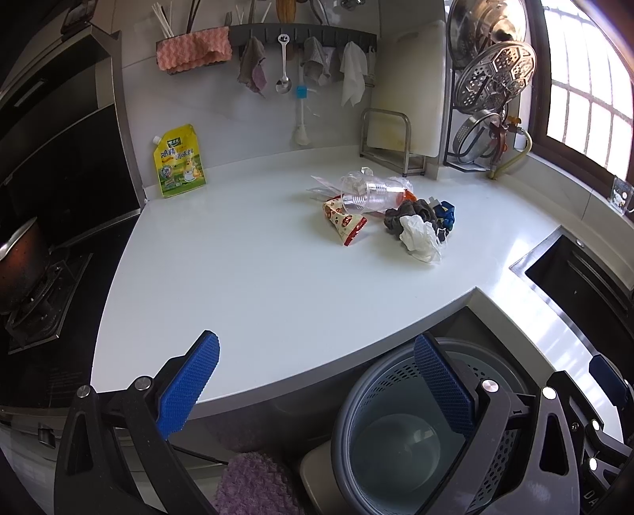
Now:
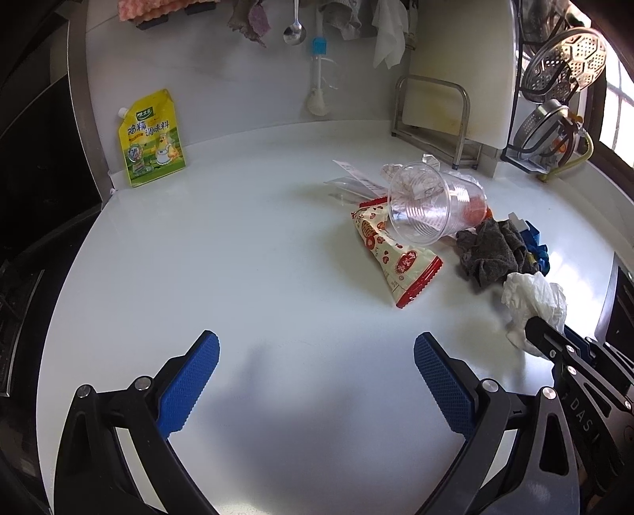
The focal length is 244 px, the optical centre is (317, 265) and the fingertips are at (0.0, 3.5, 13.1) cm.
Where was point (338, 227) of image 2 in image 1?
[314, 214]
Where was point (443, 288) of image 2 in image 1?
[374, 238]
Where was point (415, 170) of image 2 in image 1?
[358, 177]
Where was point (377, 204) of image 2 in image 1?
[336, 198]
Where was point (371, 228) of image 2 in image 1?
[330, 209]
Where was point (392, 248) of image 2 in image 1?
[340, 215]
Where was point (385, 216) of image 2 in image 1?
[340, 204]
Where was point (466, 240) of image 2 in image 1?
[391, 213]
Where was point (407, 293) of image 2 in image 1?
[349, 237]
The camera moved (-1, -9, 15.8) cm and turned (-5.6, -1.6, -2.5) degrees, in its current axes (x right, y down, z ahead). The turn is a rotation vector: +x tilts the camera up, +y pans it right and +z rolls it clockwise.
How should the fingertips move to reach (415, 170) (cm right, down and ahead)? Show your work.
Match in image 1: (358, 177)
Lens distortion: too large to triangulate
Depth ≈ 19.0 cm
Right of the camera ≈ 8.7 cm
Down from the camera ≈ -8.3 cm
Offset = (right, down, depth) − fingertips = (8.7, -8.3, 19.0) − (0.0, 3.5, 13.1) = (8.7, -11.8, 5.9) cm
Between the fingers? no
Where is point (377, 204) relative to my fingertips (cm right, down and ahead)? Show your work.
Match in image 1: (336, 198)
Lens distortion: small
With the camera's turn undone = (336, 198) rotated by (5.6, 1.6, 2.5) degrees = (347, 172)
Parallax in y = 172 − 204 = -32 px
Pixels from centre = 172 − 265 = -93 px
Depth = (focal length × move down − pixels from centre × move ahead) / parallax = (244 × (-9) − (-93) × 15.8) / (-32) = (-2196 − (-1469.4)) / (-32) = -726.6 / (-32) = 22.7 cm
Right of the camera ≈ 5.8 cm
Down from the camera ≈ -6.0 cm
Offset = (right, down, depth) − fingertips = (5.8, -6.0, 22.7) − (0.0, 3.5, 13.1) = (5.8, -9.5, 9.6) cm
Between the fingers? no
